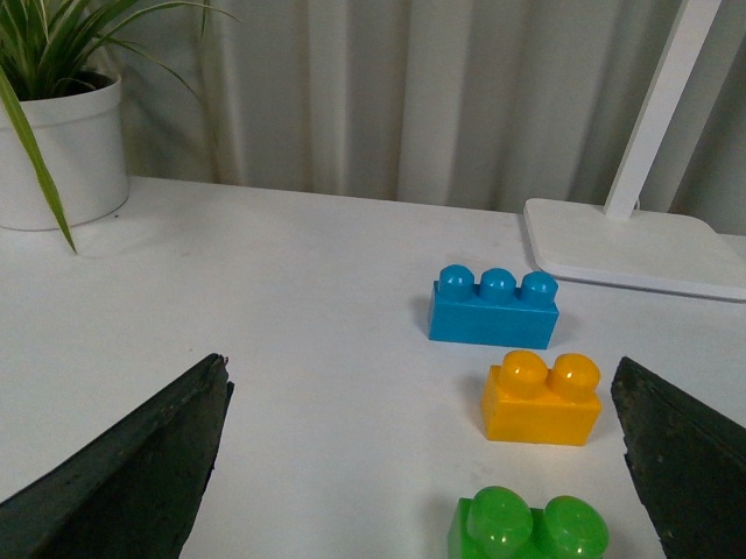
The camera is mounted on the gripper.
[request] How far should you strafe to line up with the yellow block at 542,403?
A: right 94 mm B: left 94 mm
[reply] A: right 94 mm
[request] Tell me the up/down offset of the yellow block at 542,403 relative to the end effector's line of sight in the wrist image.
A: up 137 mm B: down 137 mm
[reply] B: down 137 mm
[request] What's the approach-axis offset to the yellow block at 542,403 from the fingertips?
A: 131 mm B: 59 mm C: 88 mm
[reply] A: 131 mm
